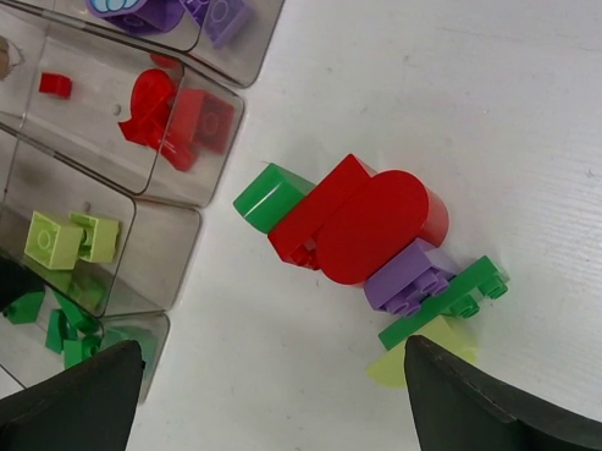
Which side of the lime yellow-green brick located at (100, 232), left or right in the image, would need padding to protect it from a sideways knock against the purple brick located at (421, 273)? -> Right.
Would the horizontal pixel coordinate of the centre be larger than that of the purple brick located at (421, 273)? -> No.
